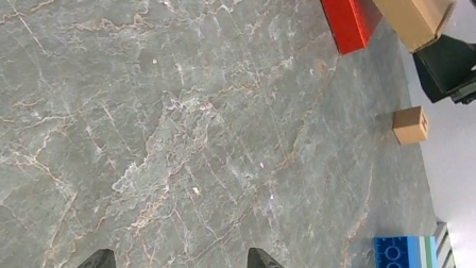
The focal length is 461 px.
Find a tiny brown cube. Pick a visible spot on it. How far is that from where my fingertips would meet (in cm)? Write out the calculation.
Where the fingertips would meet: at (179, 261), depth ≈ 14.9 cm
Tiny brown cube: at (409, 125), depth ≈ 52.4 cm
Forward = object depth - fingertip depth = 52.4 - 14.9 = 37.5 cm
Right of the fingertips ≈ 25.9 cm
Down from the fingertips ≈ -10.8 cm
Straight-line distance = √(forward² + right² + down²) = √(37.5² + 25.9² + (-10.8)²) = 46.8 cm
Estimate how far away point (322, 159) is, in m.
0.388
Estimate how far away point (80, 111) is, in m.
0.208
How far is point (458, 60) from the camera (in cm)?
45.4
